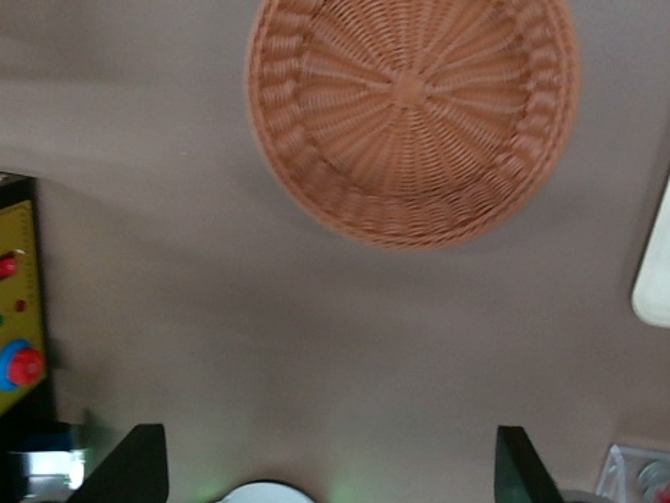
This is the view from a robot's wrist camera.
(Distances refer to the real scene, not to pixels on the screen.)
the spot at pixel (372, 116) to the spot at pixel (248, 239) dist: 19.5 cm
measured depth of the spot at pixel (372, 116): 54.6 cm
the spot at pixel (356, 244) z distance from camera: 60.4 cm
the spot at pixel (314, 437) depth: 70.2 cm
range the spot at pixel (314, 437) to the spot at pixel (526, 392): 26.6 cm
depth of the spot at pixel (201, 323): 67.3 cm
